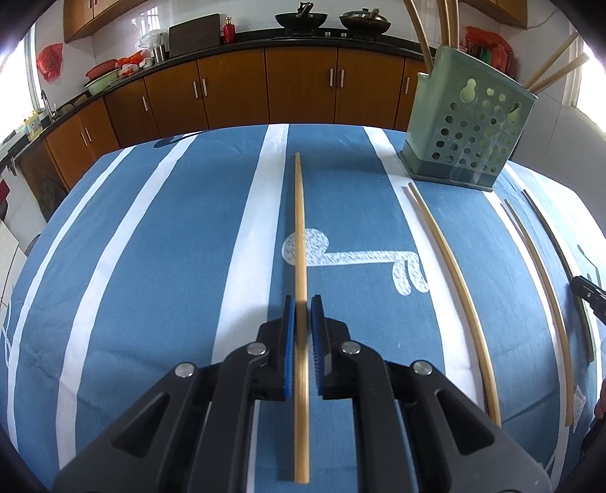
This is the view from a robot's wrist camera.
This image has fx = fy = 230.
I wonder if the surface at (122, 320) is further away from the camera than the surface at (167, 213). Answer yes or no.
No
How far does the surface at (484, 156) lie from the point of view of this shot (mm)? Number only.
182
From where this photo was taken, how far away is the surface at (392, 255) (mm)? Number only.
155
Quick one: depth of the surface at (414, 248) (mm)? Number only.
160
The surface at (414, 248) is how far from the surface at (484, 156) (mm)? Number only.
154
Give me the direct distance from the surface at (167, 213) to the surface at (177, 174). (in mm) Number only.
67
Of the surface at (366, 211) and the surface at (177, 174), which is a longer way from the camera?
surface at (177, 174)
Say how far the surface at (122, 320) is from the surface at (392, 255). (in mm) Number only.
195
